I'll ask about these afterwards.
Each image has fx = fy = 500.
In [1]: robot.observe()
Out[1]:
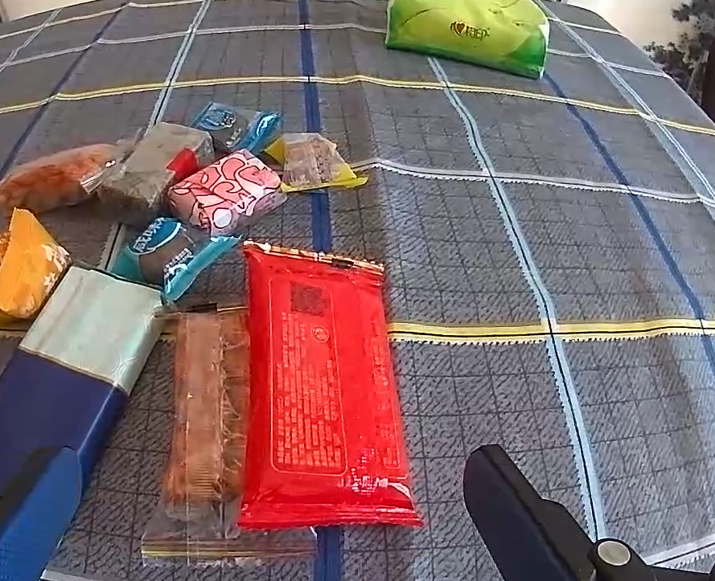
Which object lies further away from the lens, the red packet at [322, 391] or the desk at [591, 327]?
desk
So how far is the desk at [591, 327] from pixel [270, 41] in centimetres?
33.8
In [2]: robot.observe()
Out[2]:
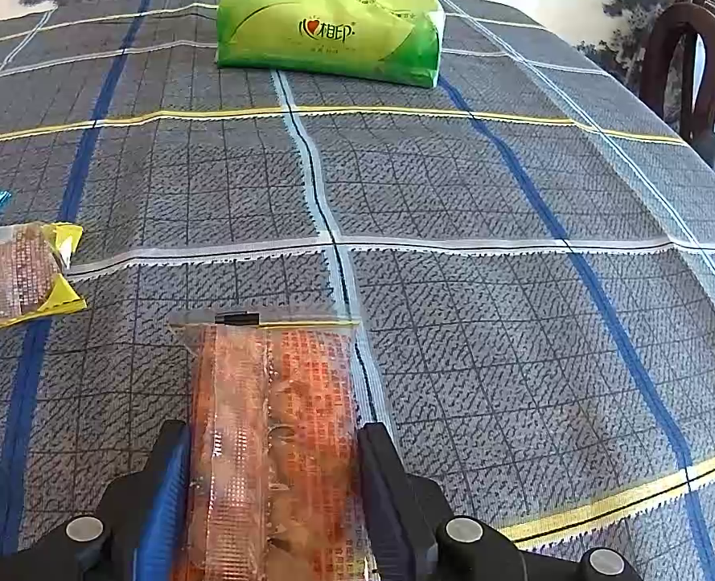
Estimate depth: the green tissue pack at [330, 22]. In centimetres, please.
25.4
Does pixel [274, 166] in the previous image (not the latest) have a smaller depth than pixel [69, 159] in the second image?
no
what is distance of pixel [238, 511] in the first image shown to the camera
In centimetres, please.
14.4
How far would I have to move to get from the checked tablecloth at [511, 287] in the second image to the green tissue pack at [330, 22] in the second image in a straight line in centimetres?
18.2
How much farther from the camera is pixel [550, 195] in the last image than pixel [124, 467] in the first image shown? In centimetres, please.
6.9
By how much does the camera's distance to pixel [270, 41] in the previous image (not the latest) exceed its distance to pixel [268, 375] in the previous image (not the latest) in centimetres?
22.5
